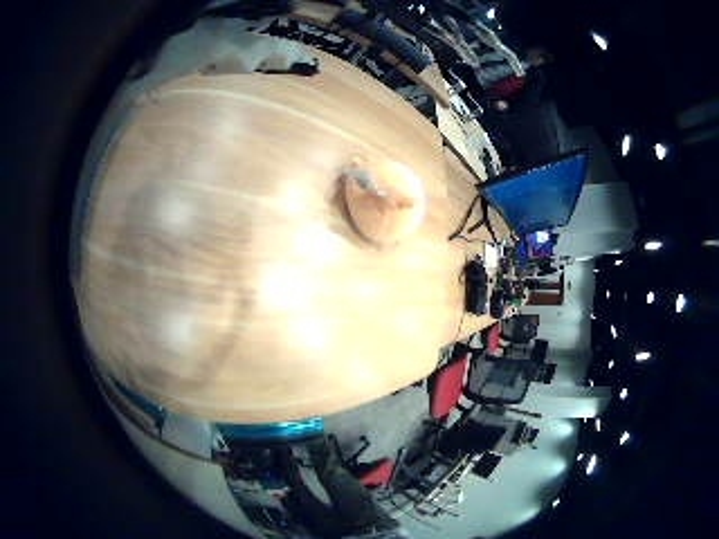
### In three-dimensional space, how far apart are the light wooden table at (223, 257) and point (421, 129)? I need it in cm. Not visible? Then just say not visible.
54.4 centimeters

